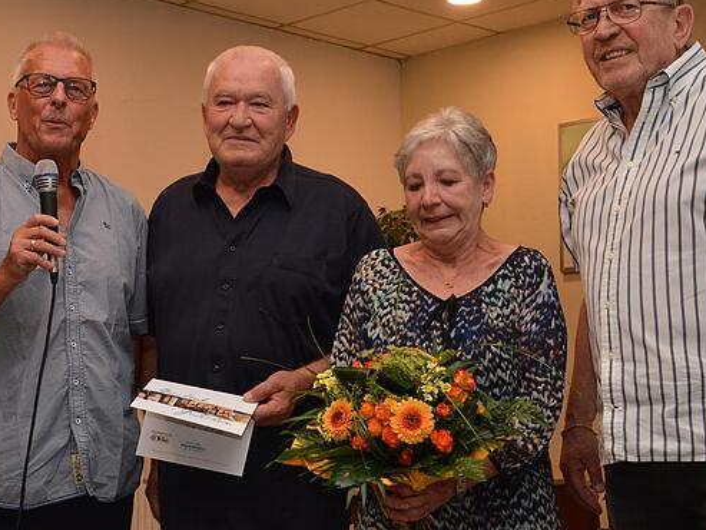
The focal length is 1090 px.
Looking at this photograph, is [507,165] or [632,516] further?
[507,165]

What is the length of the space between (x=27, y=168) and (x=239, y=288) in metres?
0.53

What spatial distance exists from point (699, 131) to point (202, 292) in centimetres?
106

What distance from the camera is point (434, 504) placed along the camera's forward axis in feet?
6.61

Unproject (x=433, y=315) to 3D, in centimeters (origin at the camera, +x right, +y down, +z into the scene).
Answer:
(16, 10, 217)

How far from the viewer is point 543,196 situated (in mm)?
6386

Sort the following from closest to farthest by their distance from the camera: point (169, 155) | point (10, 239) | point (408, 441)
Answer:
point (408, 441)
point (10, 239)
point (169, 155)

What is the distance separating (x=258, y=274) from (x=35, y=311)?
48cm

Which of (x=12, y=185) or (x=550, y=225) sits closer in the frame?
(x=12, y=185)

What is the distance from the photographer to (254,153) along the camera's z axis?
2379 millimetres

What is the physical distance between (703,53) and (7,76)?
378cm

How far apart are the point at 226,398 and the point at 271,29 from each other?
14.9ft

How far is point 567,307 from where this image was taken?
20.1 ft

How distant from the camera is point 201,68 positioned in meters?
5.97

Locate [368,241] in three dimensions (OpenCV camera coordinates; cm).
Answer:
(4, -5, 249)

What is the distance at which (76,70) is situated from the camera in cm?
237

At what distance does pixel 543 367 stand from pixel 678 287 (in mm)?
294

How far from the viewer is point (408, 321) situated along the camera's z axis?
2.17m

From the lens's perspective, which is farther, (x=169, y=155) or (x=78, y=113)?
(x=169, y=155)

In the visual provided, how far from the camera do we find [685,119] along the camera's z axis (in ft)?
6.80

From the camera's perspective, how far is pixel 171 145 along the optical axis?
5806mm

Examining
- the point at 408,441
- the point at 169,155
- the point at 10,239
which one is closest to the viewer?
the point at 408,441

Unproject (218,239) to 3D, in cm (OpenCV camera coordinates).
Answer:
(-30, -6, 241)
